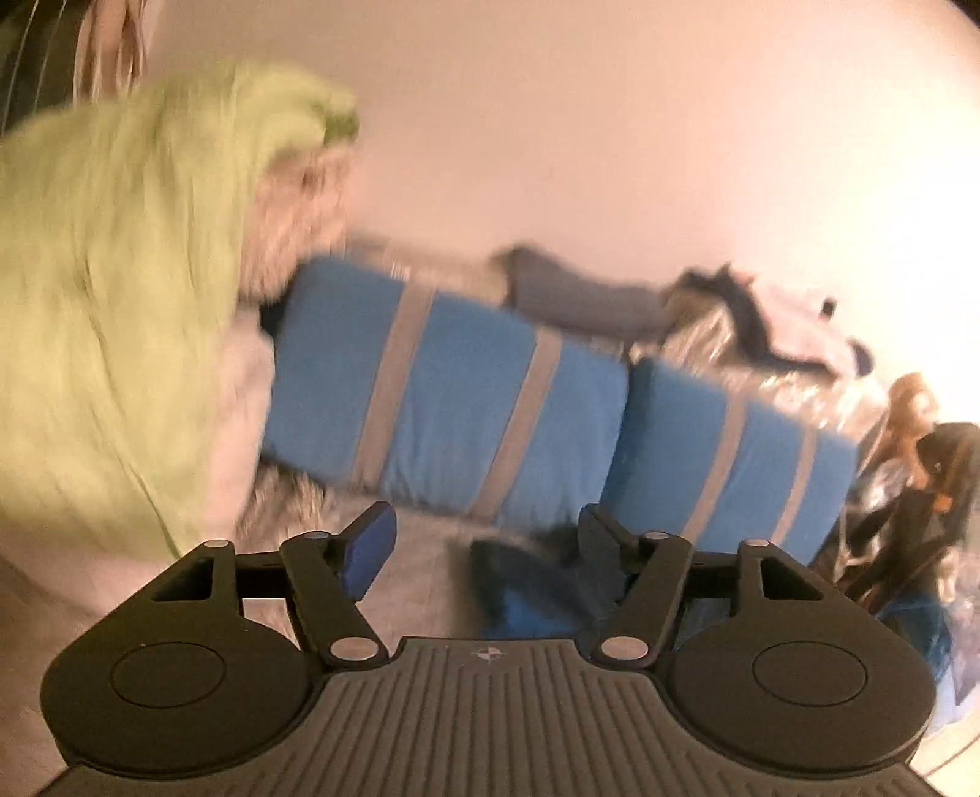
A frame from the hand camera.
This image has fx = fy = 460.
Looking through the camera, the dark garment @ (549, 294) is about 31.2 inches away.
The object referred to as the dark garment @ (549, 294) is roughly 12.1 inches long.
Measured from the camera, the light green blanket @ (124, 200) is 9.4 inches away.
